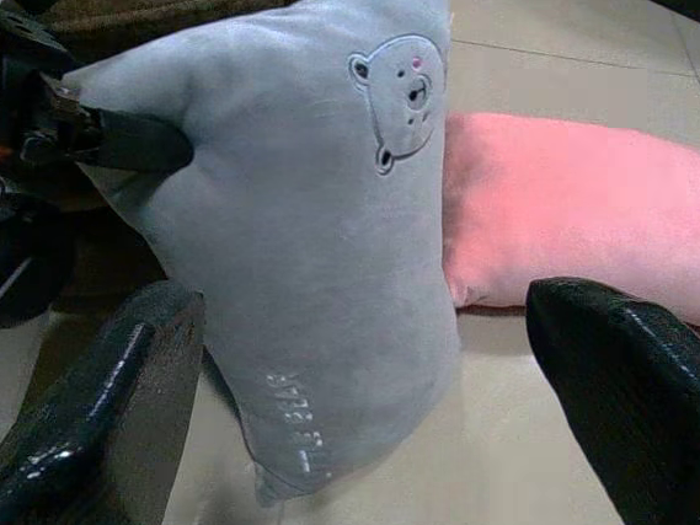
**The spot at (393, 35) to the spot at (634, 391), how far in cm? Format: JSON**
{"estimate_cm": 26.3}

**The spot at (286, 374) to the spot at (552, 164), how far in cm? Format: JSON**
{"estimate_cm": 36.3}

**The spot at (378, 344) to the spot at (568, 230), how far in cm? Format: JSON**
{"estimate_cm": 24.8}

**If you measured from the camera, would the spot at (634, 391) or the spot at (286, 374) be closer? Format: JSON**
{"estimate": "spot at (634, 391)"}

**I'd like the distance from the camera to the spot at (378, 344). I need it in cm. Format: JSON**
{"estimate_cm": 37.6}

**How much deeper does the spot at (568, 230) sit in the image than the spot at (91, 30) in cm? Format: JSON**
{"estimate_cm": 20.7}

